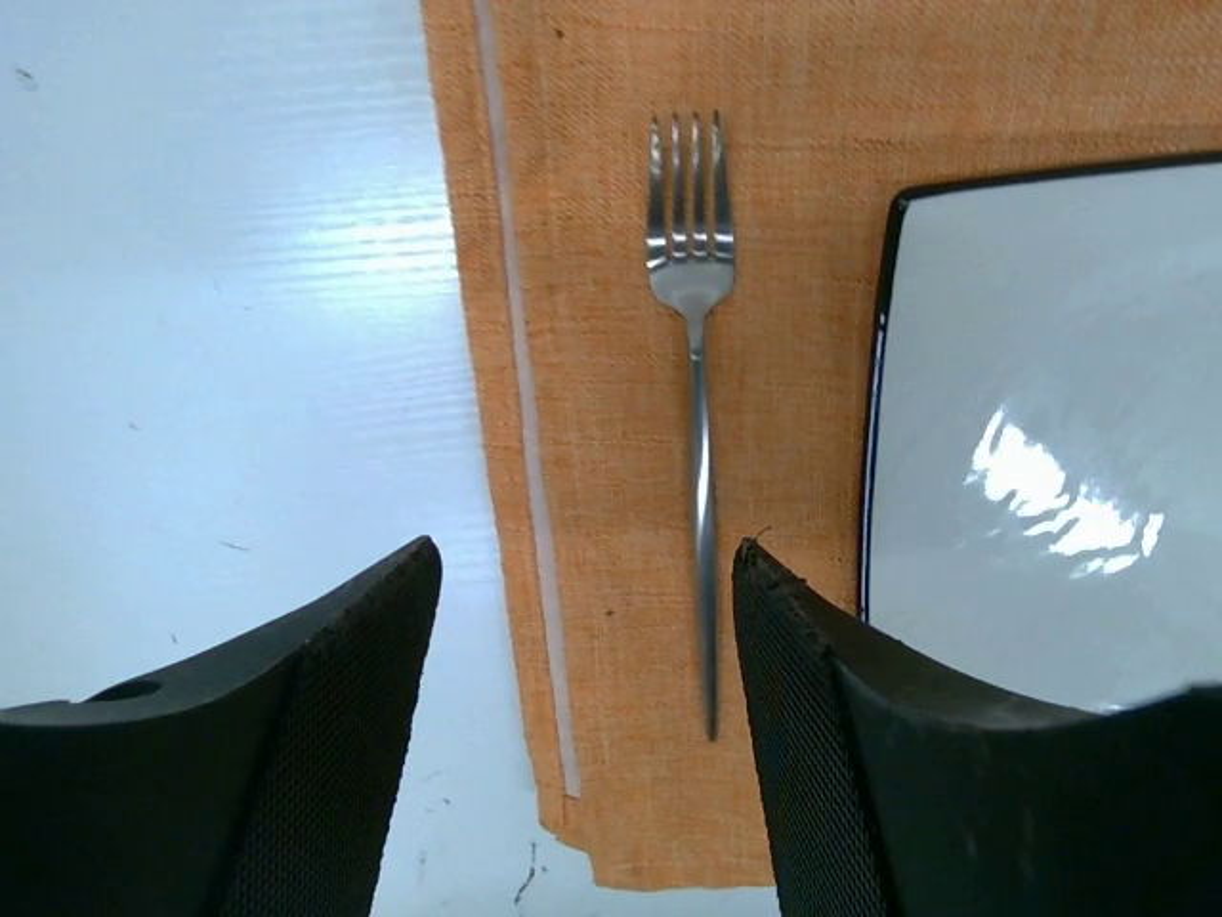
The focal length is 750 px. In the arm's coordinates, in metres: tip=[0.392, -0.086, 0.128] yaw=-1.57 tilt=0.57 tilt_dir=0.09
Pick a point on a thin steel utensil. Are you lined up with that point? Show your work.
Thin steel utensil: at (690, 239)
Going straight down, the gripper lands at: (611, 419)
Gap right in the image: about 0.024 m
Gap up in the image: about 0.056 m
Image right, in the arm's axes = (cos(yaw), sin(yaw)) = (cos(-1.57), sin(-1.57)) = (0.001, -1.000)
Image up, in the arm's axes = (-sin(yaw), cos(yaw)) = (1.000, 0.001)
Move = gap right * image right + gap up * image up = 0.024 * (0.001, -1.000) + 0.056 * (1.000, 0.001) = (0.056, -0.024) m
New position = tip + move = (0.392, -0.086) + (0.056, -0.024) = (0.448, -0.110) m
Length of the move = sqrt(0.056^2 + (-0.024)^2) = 0.061 m
Lined up (within 0.02 m)? 0.061 >= 0.02, so no
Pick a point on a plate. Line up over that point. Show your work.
Plate: at (1041, 505)
Going straight down, the gripper lands at: (611, 419)
Gap right in the image: about 0.140 m
Gap up in the image: about -0.024 m
Image right, in the arm's axes = (cos(yaw), sin(yaw)) = (cos(-1.57), sin(-1.57)) = (0.001, -1.000)
Image up, in the arm's axes = (-sin(yaw), cos(yaw)) = (1.000, 0.001)
Move = gap right * image right + gap up * image up = 0.140 * (0.001, -1.000) + (-0.024) * (1.000, 0.001) = (-0.024, -0.140) m
New position = tip + move = (0.392, -0.086) + (-0.024, -0.140) = (0.368, -0.226) m
Length of the move = sqrt((-0.024)^2 + (-0.140)^2) = 0.142 m
Lined up to begin with (within 0.02 m)? 0.142 >= 0.02, so no
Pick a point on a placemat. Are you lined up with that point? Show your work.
Placemat: at (850, 104)
Going straight down, the gripper lands at: (611, 419)
Gap right in the image: about 0.067 m
Gap up in the image: about 0.093 m
Image right, in the arm's axes = (cos(yaw), sin(yaw)) = (cos(-1.57), sin(-1.57)) = (0.001, -1.000)
Image up, in the arm's axes = (-sin(yaw), cos(yaw)) = (1.000, 0.001)
Move = gap right * image right + gap up * image up = 0.067 * (0.001, -1.000) + 0.093 * (1.000, 0.001) = (0.093, -0.067) m
New position = tip + move = (0.392, -0.086) + (0.093, -0.067) = (0.485, -0.153) m
Length of the move = sqrt(0.093^2 + (-0.067)^2) = 0.115 m
Lined up (within 0.02 m)? 0.115 >= 0.02, so no
